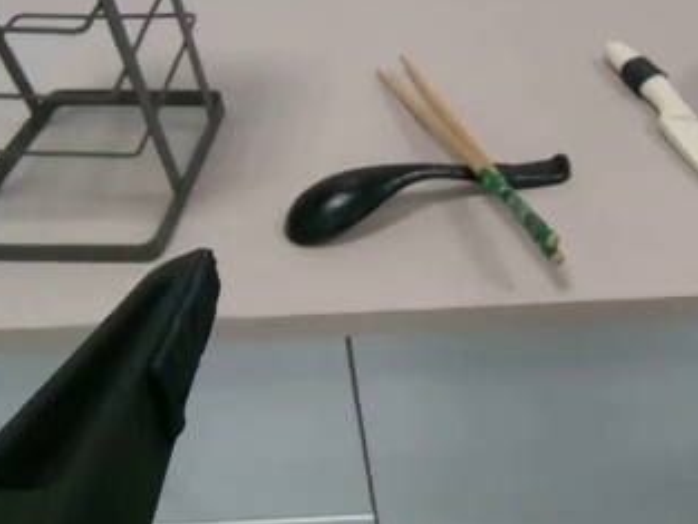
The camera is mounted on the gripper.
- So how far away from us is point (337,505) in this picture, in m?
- Its depth is about 0.506 metres.
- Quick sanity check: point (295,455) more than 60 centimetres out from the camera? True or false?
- False
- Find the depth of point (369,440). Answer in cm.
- Roughly 44.9 centimetres from the viewpoint.
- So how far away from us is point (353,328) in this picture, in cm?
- About 35.8 centimetres from the camera.
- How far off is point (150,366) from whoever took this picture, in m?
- About 0.105 metres.
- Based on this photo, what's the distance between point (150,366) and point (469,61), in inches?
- Around 18.5 inches.
